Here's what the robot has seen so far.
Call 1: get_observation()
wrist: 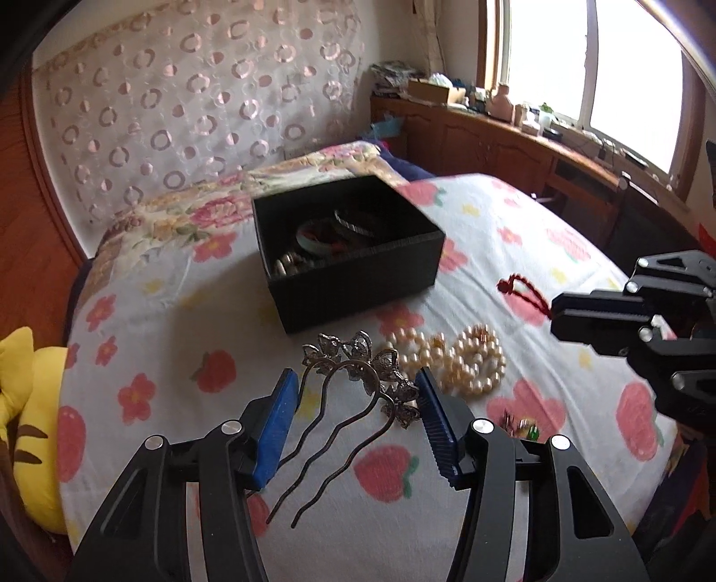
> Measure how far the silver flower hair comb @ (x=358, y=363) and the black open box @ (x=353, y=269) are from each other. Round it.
~3 inches
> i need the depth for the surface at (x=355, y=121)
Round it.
~72 inches
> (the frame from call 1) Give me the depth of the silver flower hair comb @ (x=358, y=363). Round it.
~5 inches
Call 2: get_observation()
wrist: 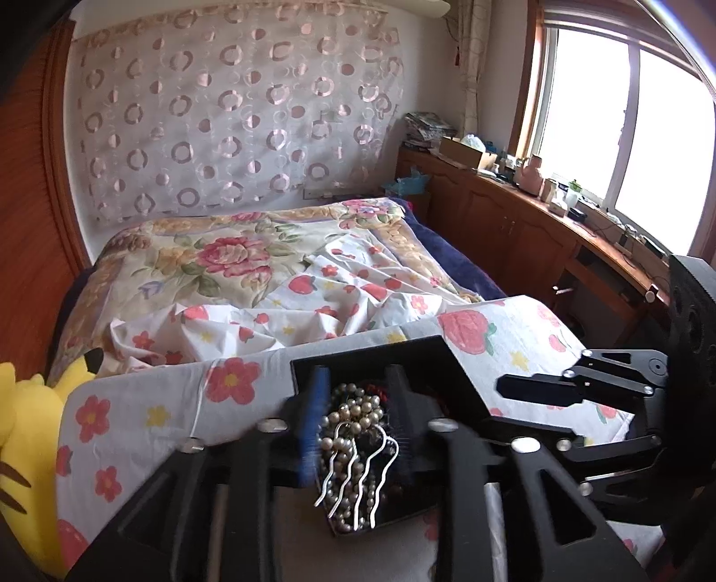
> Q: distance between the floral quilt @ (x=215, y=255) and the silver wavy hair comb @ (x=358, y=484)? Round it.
~36 inches
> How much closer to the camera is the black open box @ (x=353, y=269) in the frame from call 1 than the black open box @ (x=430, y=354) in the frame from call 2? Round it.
2 inches
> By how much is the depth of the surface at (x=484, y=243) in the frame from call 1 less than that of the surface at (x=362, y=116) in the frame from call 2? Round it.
53 inches
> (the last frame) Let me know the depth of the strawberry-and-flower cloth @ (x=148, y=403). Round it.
~8 inches
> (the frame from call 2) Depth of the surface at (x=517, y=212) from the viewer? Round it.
~48 inches
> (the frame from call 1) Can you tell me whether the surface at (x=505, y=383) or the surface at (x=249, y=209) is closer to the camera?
the surface at (x=505, y=383)
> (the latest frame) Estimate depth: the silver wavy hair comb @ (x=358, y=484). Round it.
~6 inches
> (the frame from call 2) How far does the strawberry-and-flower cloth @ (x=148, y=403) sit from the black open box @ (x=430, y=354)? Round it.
~11 inches
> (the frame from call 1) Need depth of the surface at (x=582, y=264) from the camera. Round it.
~10 inches
